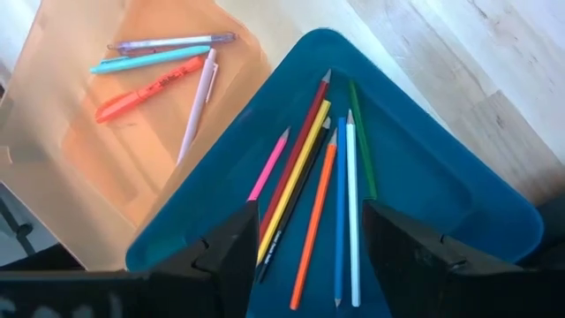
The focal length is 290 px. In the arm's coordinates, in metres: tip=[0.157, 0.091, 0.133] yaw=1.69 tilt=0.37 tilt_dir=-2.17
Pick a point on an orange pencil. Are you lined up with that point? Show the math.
Orange pencil: pixel (330, 153)
Going straight down, the gripper lands at: (342, 163)
Error right in the image ≈ -0.009 m
Error up in the image ≈ 0.009 m
Image right, in the arm's axes = (cos(yaw), sin(yaw)) = (cos(1.69), sin(1.69)) = (-0.119, 0.993)
Image up, in the arm's axes = (-sin(yaw), cos(yaw)) = (-0.993, -0.119)
Move = error right × image right + error up × image up = -0.009 × (-0.119, 0.993) + 0.009 × (-0.993, -0.119) = (-0.008, -0.010) m
Target = tip + move = (0.157, 0.091) + (-0.008, -0.010) = (0.149, 0.081) m
Distance to move = √((-0.008)² + (-0.010)²) = 0.013 m
Lined up (within 0.02 m)? 0.013 < 0.02, so yes
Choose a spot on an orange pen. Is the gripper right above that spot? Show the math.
Orange pen: pixel (126, 101)
Going straight down, the gripper lands at: (342, 163)
Error right in the image ≈ -0.224 m
Error up in the image ≈ 0.058 m
Image right, in the arm's axes = (cos(yaw), sin(yaw)) = (cos(1.69), sin(1.69)) = (-0.119, 0.993)
Image up, in the arm's axes = (-sin(yaw), cos(yaw)) = (-0.993, -0.119)
Move = error right × image right + error up × image up = -0.224 × (-0.119, 0.993) + 0.058 × (-0.993, -0.119) = (-0.031, -0.229) m
Target = tip + move = (0.157, 0.091) + (-0.031, -0.229) = (0.126, -0.138) m
Distance to move = √((-0.031)² + (-0.229)²) = 0.231 m
Lined up (within 0.02 m)? 0.231 ≥ 0.02, so no
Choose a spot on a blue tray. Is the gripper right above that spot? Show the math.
Blue tray: pixel (438, 185)
Going straight down, the gripper lands at: (342, 163)
Error right in the image ≈ 0.078 m
Error up in the image ≈ -0.015 m
Image right, in the arm's axes = (cos(yaw), sin(yaw)) = (cos(1.69), sin(1.69)) = (-0.119, 0.993)
Image up, in the arm's axes = (-sin(yaw), cos(yaw)) = (-0.993, -0.119)
Move = error right × image right + error up × image up = 0.078 × (-0.119, 0.993) + (-0.015) × (-0.993, -0.119) = (0.006, 0.079) m
Target = tip + move = (0.157, 0.091) + (0.006, 0.079) = (0.163, 0.170) m
Distance to move = √(0.006² + 0.079²) = 0.079 m
Lined up (within 0.02 m)? 0.079 ≥ 0.02, so no
